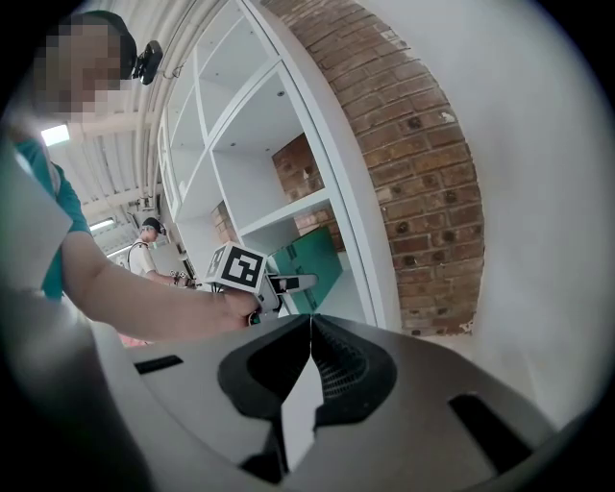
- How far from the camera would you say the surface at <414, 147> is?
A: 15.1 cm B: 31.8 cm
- B
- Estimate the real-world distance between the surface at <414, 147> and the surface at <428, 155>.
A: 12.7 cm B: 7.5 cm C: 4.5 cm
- C
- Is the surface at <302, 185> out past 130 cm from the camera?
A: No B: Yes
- A
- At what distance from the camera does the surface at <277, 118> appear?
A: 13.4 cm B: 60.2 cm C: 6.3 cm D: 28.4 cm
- D
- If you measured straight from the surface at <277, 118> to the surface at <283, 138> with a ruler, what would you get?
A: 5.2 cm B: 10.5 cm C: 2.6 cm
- B
